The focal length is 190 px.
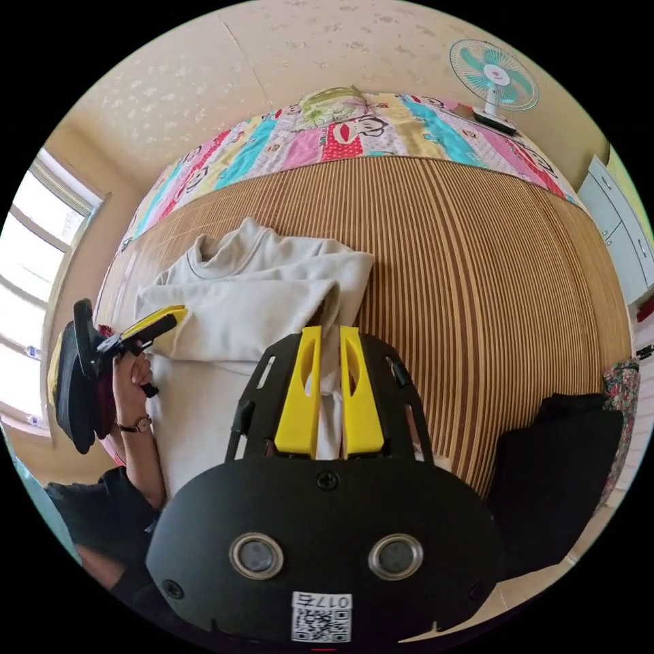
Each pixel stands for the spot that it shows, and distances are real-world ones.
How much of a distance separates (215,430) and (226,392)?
0.289ft

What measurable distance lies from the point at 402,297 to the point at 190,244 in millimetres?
629

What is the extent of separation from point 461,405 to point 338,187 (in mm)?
542

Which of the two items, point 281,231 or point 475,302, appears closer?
point 475,302

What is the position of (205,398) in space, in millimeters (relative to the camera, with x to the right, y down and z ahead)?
(-250, 131, 328)

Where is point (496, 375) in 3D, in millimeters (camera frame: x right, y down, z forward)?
(283, 69, 240)

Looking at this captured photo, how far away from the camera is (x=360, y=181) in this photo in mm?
388

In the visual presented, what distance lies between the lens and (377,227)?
344mm

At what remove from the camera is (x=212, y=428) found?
0.313 metres

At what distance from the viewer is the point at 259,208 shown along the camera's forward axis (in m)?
0.443

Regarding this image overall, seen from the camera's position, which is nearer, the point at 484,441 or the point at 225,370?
the point at 484,441

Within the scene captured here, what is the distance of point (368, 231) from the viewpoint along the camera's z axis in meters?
0.346

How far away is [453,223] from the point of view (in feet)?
1.023

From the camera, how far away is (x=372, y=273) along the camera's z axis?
326 mm

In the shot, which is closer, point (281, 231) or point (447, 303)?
point (447, 303)

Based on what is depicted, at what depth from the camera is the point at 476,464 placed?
213 millimetres

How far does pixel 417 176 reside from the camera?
361 millimetres

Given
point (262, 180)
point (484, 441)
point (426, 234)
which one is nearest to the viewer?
point (484, 441)

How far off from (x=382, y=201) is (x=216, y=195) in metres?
0.584

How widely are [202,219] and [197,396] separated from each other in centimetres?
56.1

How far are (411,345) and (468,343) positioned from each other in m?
0.102

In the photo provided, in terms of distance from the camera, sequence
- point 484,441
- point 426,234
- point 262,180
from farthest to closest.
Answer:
point 262,180, point 426,234, point 484,441

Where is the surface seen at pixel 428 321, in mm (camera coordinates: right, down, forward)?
(166, -20, 287)
